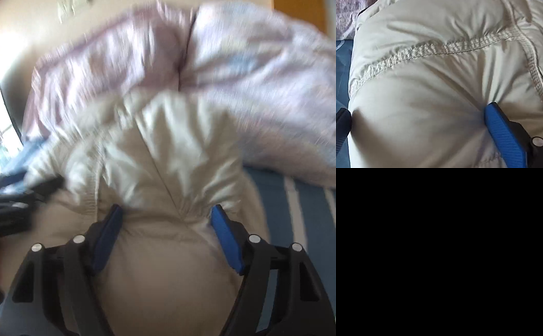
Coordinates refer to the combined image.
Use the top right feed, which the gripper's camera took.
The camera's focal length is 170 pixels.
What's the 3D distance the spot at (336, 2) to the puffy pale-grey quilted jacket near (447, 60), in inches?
Approximately 8.1 in.
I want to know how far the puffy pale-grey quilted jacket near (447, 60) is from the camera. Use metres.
Approximately 0.122 m.
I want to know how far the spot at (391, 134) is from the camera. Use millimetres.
Approximately 100 mm.
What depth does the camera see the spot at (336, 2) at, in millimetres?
Approximately 204 mm.
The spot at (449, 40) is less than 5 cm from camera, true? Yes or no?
No.
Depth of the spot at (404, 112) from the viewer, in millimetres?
Approximately 104 mm.
